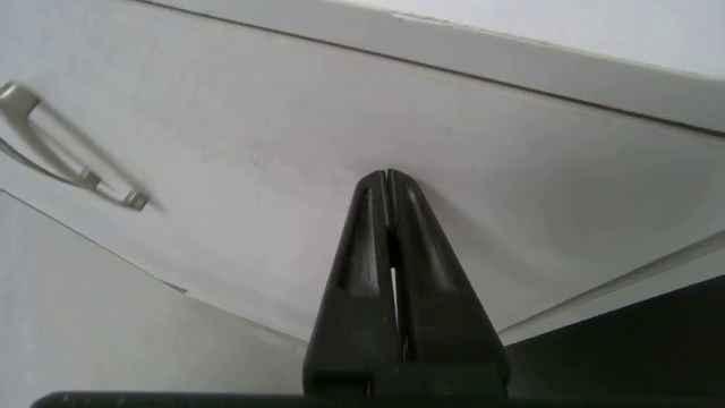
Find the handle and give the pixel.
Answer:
(68,147)

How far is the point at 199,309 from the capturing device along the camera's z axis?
90.3 cm

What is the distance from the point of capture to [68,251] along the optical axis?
0.940 metres
